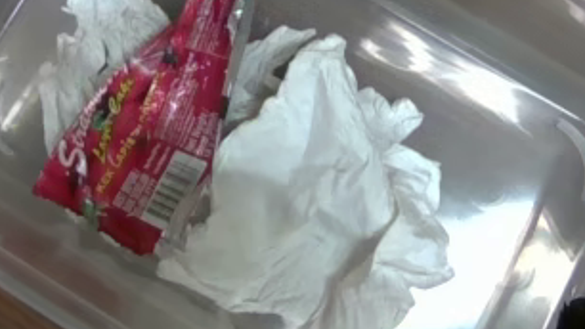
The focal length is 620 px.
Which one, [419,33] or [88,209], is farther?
[419,33]

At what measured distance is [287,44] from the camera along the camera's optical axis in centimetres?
27.8

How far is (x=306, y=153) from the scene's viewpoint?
0.866 ft

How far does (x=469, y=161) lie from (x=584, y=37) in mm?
78

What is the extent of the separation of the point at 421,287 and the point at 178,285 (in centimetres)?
10.9

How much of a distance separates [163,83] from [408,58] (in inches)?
4.76

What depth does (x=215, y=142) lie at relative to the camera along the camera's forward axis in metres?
0.26

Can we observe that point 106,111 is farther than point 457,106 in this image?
No

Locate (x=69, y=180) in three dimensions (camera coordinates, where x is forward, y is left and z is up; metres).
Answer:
(0.259, 0.094, -0.007)

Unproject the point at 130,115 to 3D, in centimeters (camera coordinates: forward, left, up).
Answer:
(26.3, 7.0, 2.1)

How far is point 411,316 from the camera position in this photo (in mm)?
299

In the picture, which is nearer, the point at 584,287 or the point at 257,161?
the point at 257,161

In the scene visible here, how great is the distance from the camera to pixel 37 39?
0.962 feet

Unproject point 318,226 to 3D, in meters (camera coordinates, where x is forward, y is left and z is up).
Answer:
(0.274, -0.011, -0.026)

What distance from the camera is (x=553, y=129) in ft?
1.01

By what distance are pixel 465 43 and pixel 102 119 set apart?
0.577ft

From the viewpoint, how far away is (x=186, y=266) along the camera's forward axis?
26.8 centimetres

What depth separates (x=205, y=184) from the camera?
0.26 metres

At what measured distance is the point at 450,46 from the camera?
0.30 metres

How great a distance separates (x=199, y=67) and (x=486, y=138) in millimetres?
143

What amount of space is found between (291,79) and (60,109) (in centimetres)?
10.8
